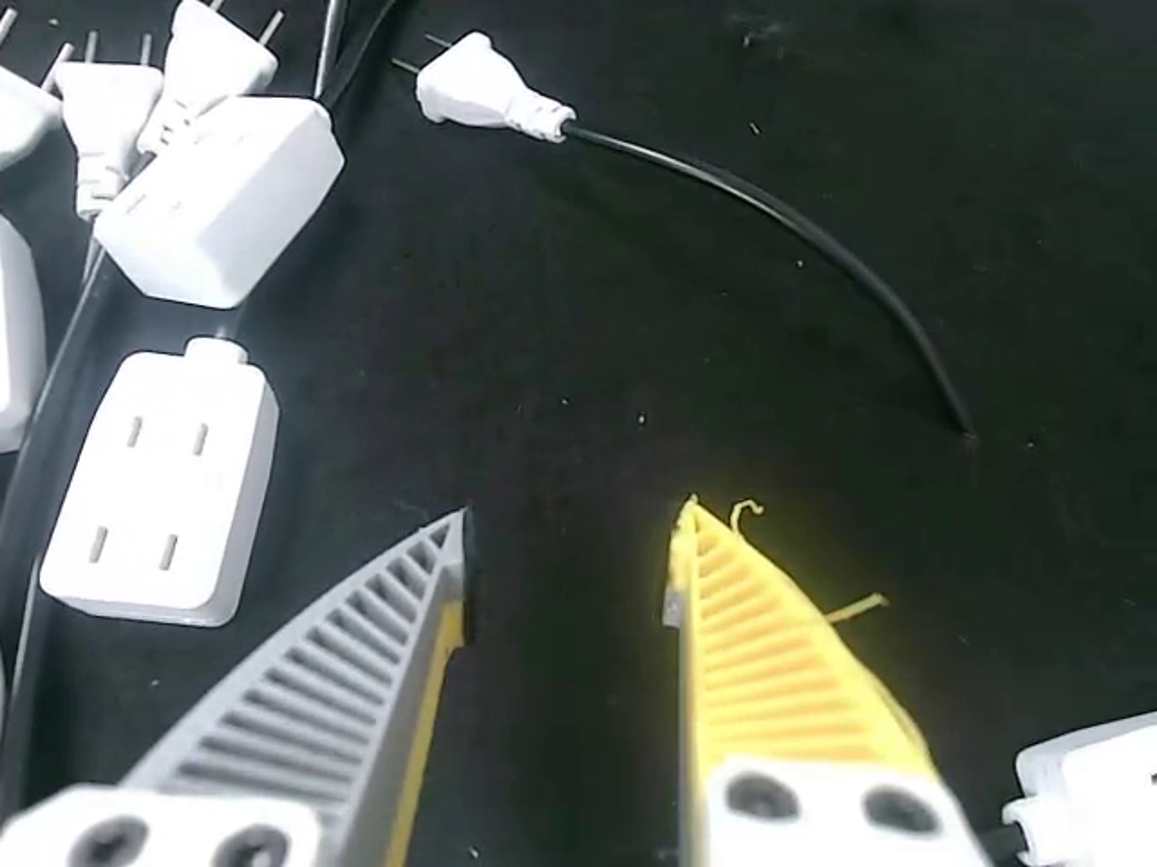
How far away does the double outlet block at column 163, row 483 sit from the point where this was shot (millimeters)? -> Close to 149 millimeters.
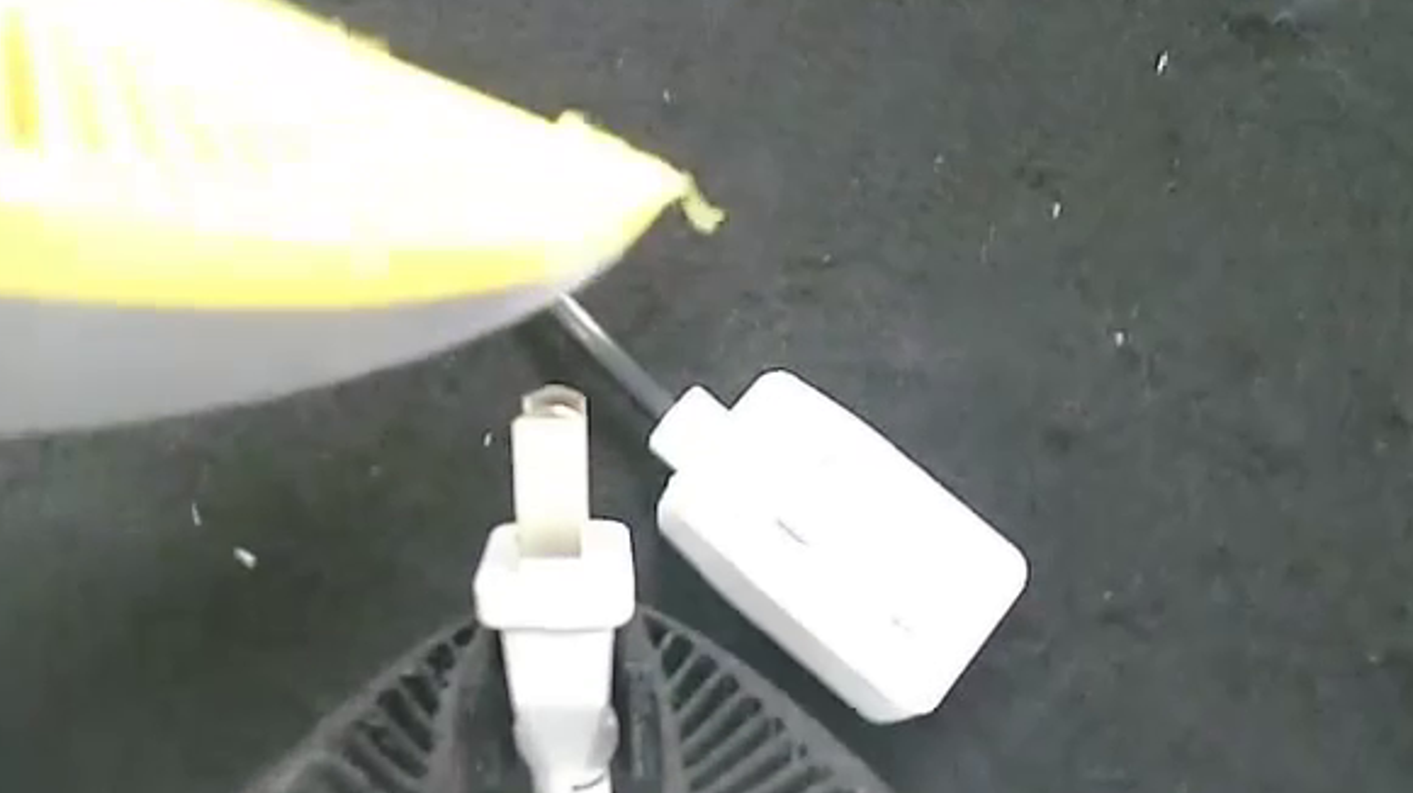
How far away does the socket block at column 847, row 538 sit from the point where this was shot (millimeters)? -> Close to 156 millimeters.
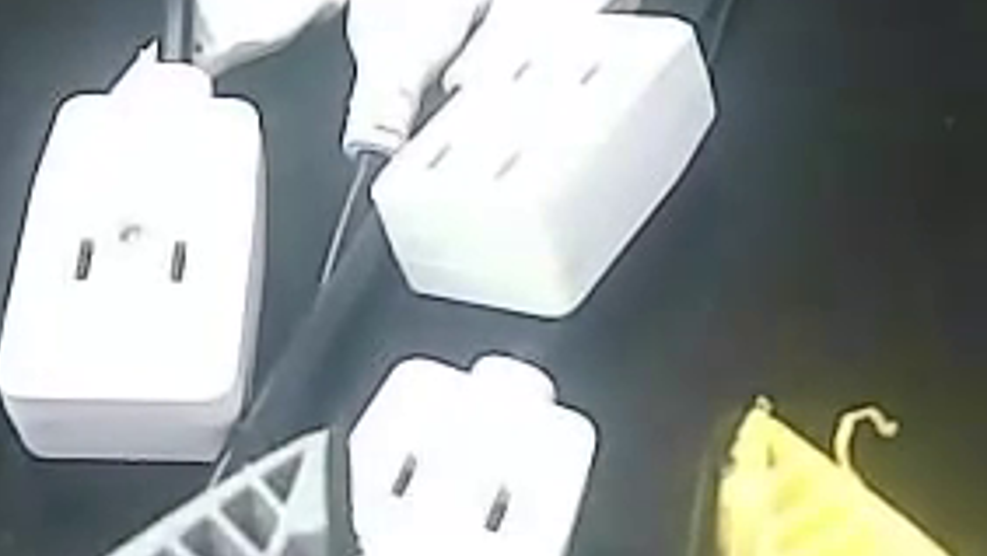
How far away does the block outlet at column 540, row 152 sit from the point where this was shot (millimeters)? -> Close to 209 millimeters.
